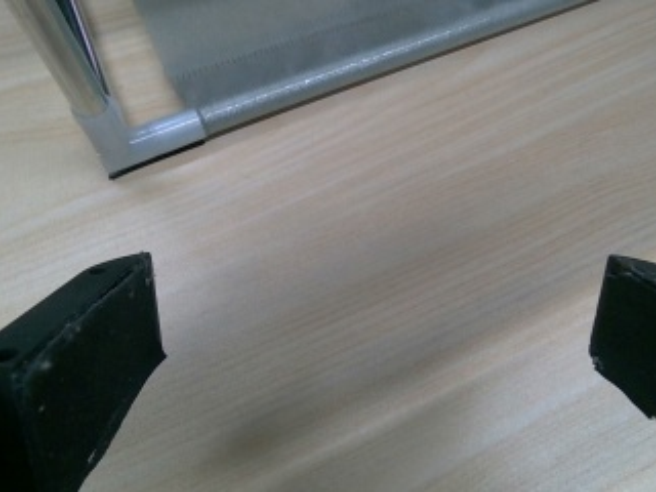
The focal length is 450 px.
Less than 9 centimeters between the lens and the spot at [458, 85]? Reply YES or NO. NO
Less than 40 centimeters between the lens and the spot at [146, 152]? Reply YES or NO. YES
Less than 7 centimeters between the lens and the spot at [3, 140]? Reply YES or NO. NO
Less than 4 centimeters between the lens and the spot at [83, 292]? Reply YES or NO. NO
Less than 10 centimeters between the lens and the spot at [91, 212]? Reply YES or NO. NO
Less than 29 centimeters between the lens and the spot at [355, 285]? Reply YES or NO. YES
